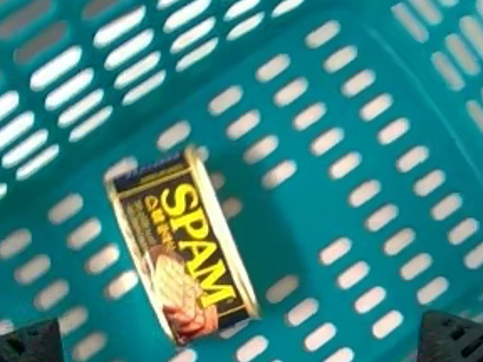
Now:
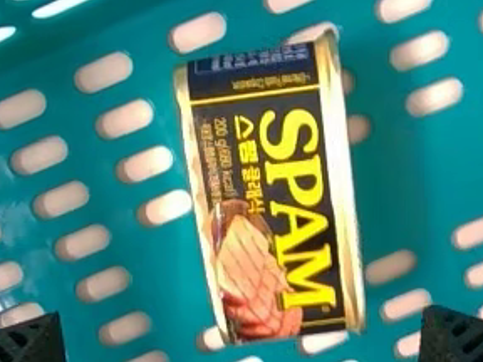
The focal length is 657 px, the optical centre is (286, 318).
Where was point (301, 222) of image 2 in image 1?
[200, 249]
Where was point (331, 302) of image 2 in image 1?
[232, 295]
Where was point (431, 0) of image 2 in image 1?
[259, 119]
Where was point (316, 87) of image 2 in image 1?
[189, 170]
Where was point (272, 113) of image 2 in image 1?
[167, 190]
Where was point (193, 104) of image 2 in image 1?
[120, 198]
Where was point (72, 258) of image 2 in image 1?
[65, 333]
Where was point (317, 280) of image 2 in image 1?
[219, 283]
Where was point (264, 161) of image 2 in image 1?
[168, 219]
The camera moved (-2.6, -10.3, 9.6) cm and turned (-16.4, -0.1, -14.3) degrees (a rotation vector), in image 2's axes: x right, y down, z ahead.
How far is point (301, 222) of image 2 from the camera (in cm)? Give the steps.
In image 1: (200, 249)
Lens distortion: small
Without the rotation = (200, 249) rotated by (16.4, 0.1, 14.3) degrees = (240, 28)
Shift in y = 28 − 222 = -194 px
Pixels from centre = 28 − 318 = -290 px
Depth = (focal length × move down − pixels from centre × move ahead) / shift = (657 × (-10.3) − (-290) × 9.6) / (-194) = (-6767.1 − (-2784)) / (-194) = -3983.1 / (-194) = 20.5 cm
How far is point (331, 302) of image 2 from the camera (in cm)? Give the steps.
In image 1: (232, 295)
Lens distortion: small
Without the rotation = (232, 295) rotated by (16.4, 0.1, 14.3) degrees = (262, 88)
Shift in y = 88 − 302 = -214 px
Pixels from centre = 88 − 318 = -230 px
Depth = (focal length × move down − pixels from centre × move ahead) / shift = (657 × (-10.3) − (-230) × 9.6) / (-214) = (-6767.1 − (-2208)) / (-214) = -4559.1 / (-214) = 21.3 cm
